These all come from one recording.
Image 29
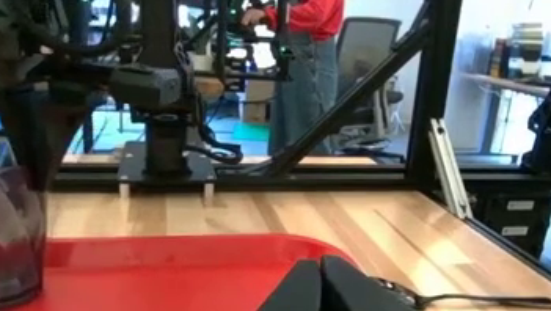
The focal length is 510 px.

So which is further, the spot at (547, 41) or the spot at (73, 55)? spot at (547, 41)
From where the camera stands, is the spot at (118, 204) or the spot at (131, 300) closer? spot at (131, 300)
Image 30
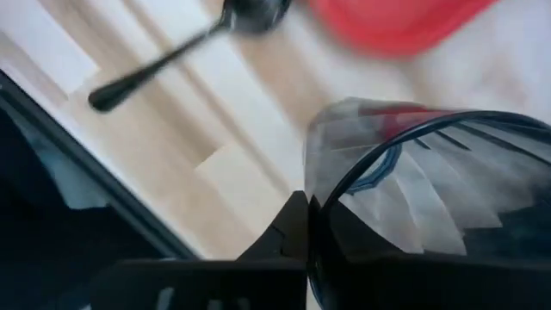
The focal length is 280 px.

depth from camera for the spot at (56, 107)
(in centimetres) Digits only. 19.8
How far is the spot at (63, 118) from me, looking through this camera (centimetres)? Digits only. 20.1
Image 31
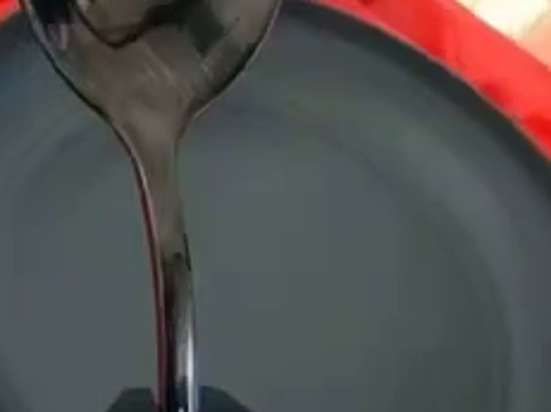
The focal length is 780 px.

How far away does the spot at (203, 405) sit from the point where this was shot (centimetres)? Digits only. 9.5
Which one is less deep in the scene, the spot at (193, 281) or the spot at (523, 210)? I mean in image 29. spot at (193, 281)
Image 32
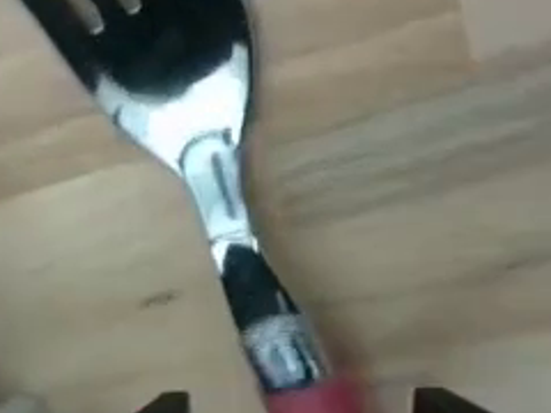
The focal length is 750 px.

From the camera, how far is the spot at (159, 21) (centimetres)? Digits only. 10.5
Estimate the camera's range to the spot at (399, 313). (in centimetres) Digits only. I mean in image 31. 30.3
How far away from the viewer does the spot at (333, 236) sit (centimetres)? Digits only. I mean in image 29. 58.0
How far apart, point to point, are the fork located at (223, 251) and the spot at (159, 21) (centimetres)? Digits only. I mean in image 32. 3.4
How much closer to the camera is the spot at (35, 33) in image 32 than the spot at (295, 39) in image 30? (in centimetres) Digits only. 8.7
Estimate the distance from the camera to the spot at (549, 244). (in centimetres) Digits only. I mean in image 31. 33.4
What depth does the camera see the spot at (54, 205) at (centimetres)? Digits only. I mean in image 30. 22.1
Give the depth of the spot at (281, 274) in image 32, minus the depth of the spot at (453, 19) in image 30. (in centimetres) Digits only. -7.0
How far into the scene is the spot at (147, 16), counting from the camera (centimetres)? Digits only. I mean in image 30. 18.9
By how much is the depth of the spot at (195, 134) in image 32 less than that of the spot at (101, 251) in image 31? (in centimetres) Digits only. 16.1
